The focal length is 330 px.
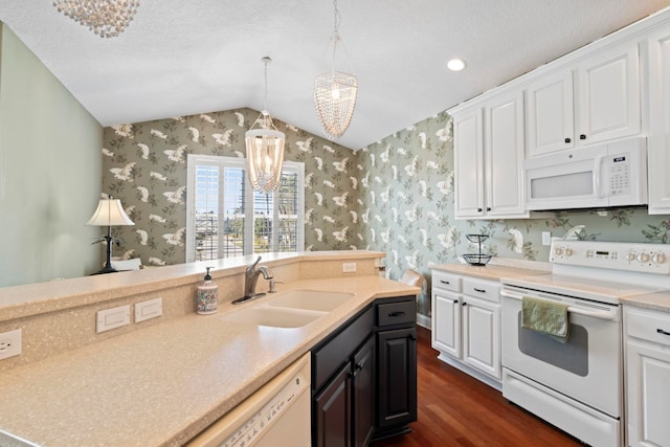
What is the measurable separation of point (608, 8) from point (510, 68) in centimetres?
78

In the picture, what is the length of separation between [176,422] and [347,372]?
98 centimetres

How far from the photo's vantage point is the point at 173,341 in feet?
3.59

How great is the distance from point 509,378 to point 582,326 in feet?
2.39

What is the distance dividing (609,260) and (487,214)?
983 millimetres

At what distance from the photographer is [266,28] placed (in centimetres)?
288

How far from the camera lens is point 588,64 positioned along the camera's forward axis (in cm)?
220

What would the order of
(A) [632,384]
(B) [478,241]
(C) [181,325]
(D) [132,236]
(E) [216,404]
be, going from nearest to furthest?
(E) [216,404], (C) [181,325], (A) [632,384], (B) [478,241], (D) [132,236]

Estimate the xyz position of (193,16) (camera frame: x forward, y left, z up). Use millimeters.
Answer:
(2543, 1087, 1589)

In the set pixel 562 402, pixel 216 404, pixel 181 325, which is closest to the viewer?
pixel 216 404

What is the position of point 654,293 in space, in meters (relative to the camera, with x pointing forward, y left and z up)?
(1.82, -1.75, -0.38)

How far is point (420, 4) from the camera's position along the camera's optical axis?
2.34 m

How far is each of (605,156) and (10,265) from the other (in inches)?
159

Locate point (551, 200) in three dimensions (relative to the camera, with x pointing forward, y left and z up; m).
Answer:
(2.41, -1.57, 0.17)

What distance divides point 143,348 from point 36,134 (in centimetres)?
268

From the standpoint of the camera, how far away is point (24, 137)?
8.23ft

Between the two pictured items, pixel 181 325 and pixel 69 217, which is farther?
pixel 69 217

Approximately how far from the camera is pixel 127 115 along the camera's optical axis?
4277 mm

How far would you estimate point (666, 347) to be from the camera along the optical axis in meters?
1.59

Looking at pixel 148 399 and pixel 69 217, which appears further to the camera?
pixel 69 217

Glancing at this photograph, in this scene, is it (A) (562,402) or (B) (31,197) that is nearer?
(A) (562,402)

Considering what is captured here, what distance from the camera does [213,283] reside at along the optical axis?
1509mm

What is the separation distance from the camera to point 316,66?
3.50 metres
